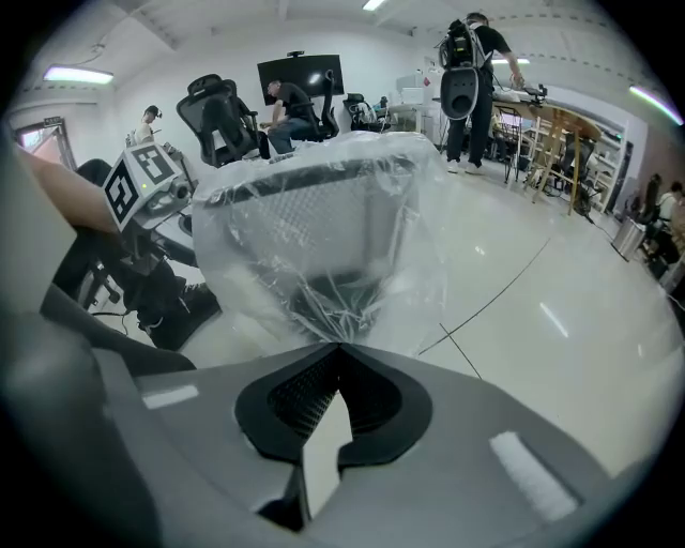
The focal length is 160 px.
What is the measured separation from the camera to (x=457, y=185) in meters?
0.860

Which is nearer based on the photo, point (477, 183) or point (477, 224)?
point (477, 224)

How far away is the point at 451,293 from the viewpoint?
1.022 feet

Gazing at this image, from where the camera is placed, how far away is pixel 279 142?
1614 millimetres

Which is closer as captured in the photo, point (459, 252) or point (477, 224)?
point (459, 252)

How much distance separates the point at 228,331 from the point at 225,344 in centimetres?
3.1

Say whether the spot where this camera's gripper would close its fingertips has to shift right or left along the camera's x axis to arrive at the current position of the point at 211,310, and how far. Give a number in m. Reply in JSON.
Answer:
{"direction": "left", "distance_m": 0.316}

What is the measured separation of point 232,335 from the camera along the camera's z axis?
29.1 centimetres

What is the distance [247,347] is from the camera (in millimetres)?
268

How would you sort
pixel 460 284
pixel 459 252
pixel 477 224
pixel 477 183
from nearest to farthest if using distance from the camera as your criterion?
pixel 460 284 < pixel 459 252 < pixel 477 224 < pixel 477 183

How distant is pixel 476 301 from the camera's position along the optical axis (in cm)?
28.8

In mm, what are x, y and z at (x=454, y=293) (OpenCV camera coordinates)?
(247, 55, 310)

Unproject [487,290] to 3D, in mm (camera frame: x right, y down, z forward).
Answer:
(341, 51, 300)

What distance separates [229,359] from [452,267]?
1.781ft

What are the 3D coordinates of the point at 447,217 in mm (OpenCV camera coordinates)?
(417, -200, 552)

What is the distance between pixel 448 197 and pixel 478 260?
1.676ft

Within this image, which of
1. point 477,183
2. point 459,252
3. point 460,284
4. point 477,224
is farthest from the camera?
point 477,183

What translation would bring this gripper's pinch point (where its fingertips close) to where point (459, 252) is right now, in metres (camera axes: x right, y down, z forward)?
(0.348, -0.101, 0.298)

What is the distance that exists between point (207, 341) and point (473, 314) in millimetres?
574

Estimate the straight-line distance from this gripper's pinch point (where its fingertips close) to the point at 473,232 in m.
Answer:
0.619

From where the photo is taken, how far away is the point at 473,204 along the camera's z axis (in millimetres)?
636

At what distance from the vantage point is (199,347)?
0.887 feet

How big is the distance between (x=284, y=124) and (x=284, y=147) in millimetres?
280

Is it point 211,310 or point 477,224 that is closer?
point 211,310

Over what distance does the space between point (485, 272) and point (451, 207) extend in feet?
1.369

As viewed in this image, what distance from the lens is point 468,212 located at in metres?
0.581
